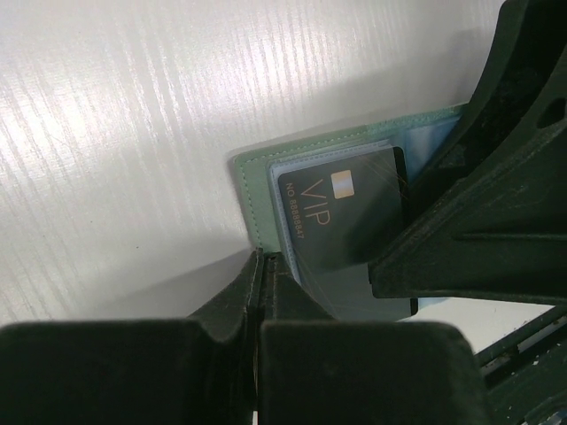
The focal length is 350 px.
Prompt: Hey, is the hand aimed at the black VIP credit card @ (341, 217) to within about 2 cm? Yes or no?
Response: No.

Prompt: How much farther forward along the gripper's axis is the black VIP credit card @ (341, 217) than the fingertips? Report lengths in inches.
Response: 0.6

